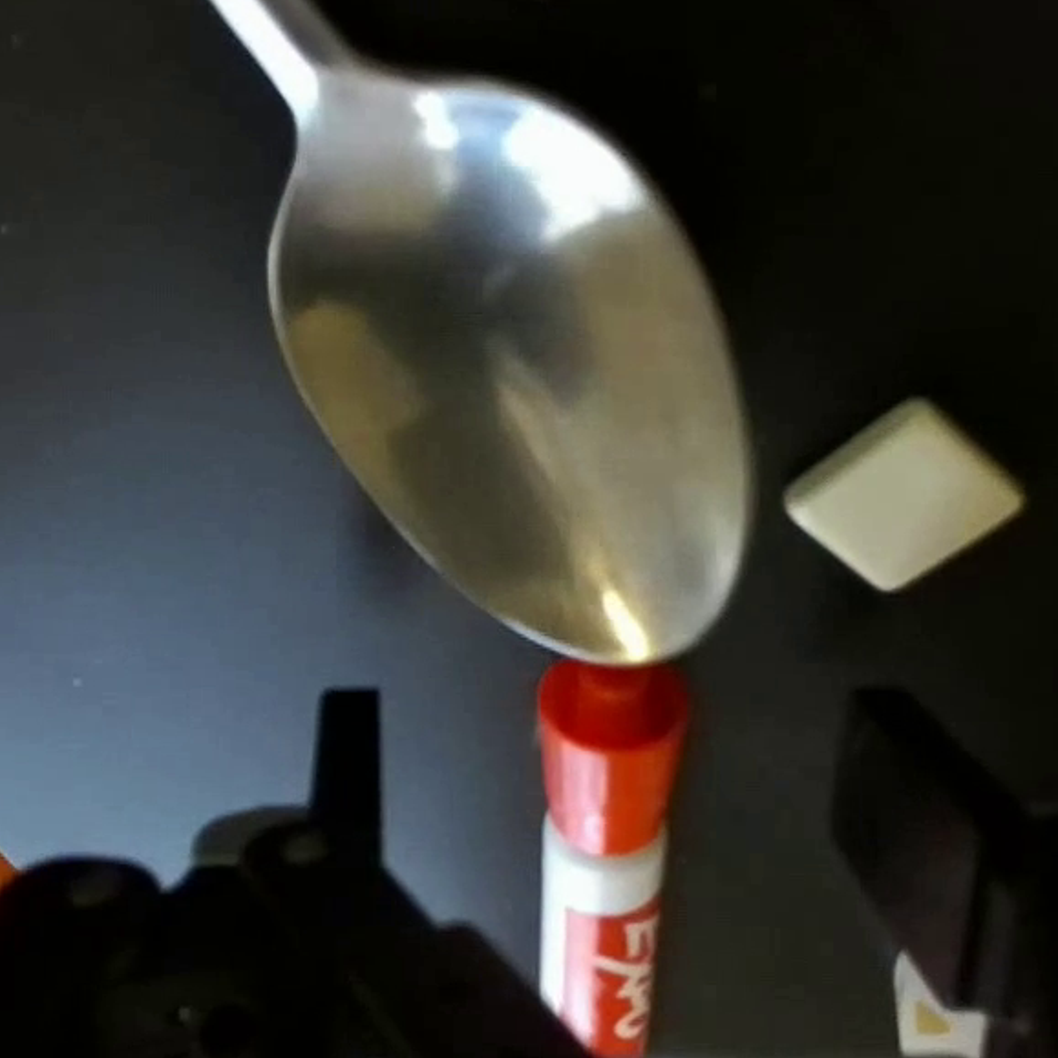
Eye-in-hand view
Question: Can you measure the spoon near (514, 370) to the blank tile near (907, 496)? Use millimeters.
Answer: Somewhere around 50 mm.

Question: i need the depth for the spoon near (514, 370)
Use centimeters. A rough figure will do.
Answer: About 13 cm.

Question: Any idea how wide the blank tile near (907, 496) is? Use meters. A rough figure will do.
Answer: My estimate is 0.02 m.

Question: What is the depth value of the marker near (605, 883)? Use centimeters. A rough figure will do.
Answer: Approximately 18 cm.

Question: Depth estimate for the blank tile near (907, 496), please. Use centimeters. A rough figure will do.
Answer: Depth: 15 cm.

